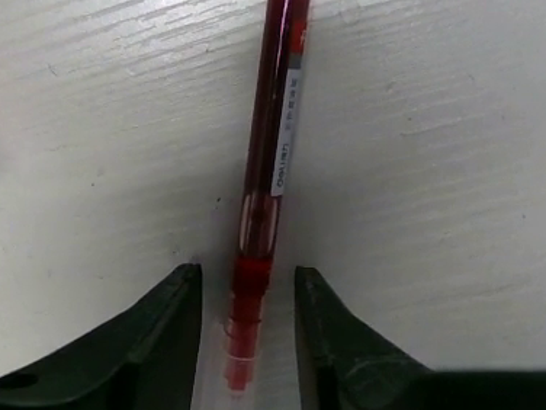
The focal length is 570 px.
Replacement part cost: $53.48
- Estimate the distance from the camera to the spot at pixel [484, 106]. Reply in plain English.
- 137 mm from the camera.
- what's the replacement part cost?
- $53.48
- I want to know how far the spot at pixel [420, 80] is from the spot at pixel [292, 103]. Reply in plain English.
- That's roughly 31 mm.
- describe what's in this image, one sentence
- A red pen with a white label lies on a pale surface, with its lower end between two black gripper fingers.
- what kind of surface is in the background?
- pale, whitish surface with faint grain
